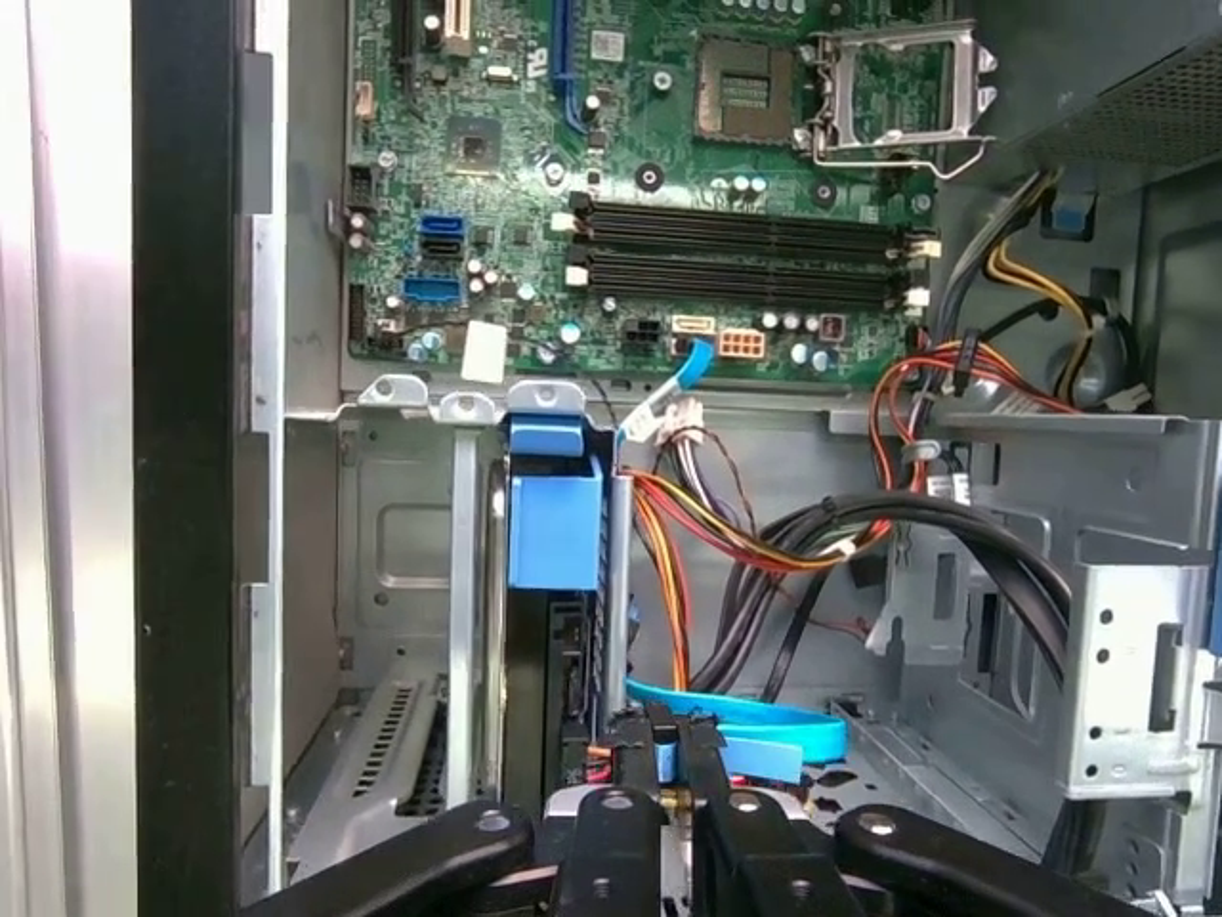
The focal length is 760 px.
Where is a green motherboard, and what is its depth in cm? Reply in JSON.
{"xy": [583, 176], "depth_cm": 31.1}
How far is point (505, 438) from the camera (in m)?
0.179
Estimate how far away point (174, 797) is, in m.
0.155
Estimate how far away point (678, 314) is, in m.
0.317
